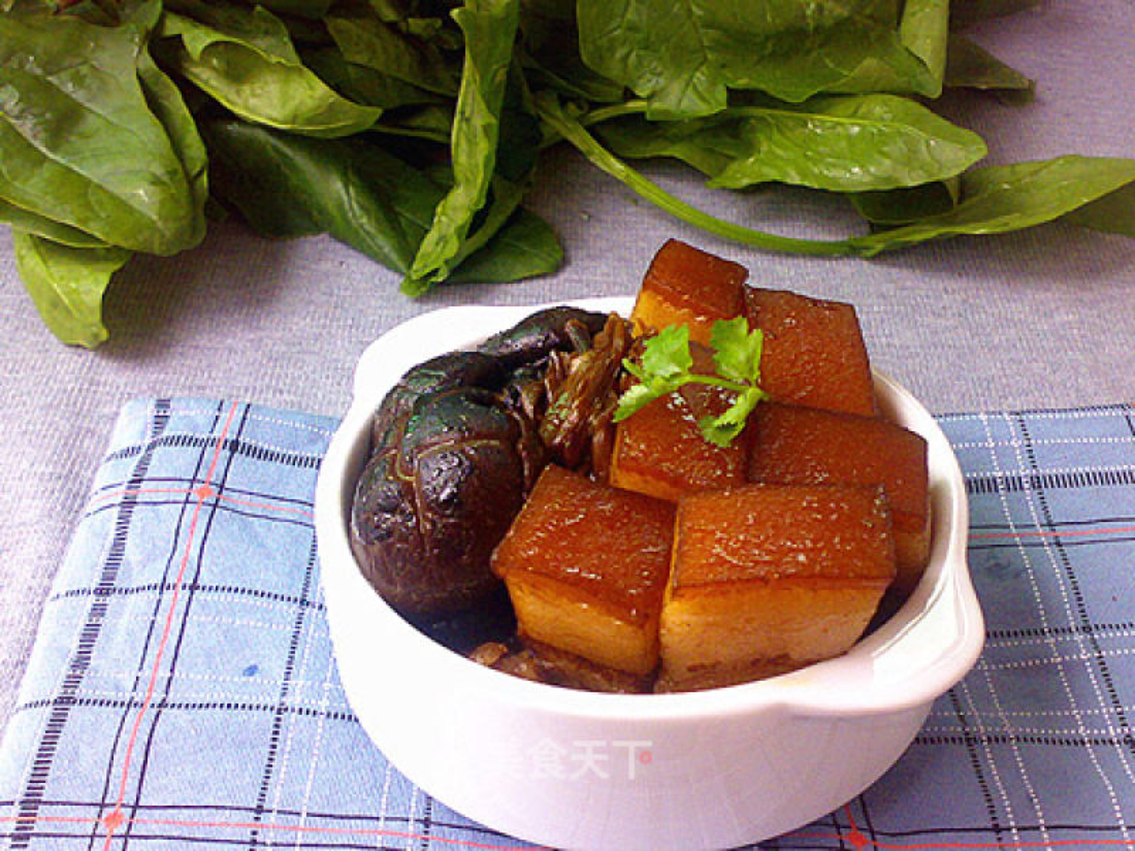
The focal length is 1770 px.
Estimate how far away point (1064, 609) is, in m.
0.429
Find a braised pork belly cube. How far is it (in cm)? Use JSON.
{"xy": [771, 579], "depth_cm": 33.5}
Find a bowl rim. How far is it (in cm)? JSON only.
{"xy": [866, 671], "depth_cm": 34.6}
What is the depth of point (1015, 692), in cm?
41.2
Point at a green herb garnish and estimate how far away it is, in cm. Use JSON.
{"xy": [677, 373], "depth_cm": 35.8}
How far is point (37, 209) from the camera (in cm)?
53.4
